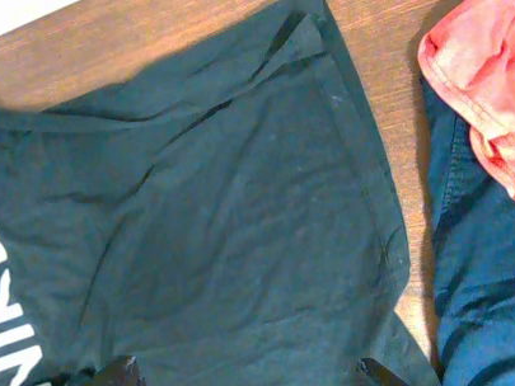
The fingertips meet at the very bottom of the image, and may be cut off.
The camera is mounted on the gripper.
How do I get my jaws over to the sleeve seen at (497, 56)? Need all three directions. I need it in centimetres.
In gripper coordinates, the offset from the fingertips to the sleeve seen at (497, 56) is 21.7 cm right, 5.9 cm up and 31.2 cm forward.
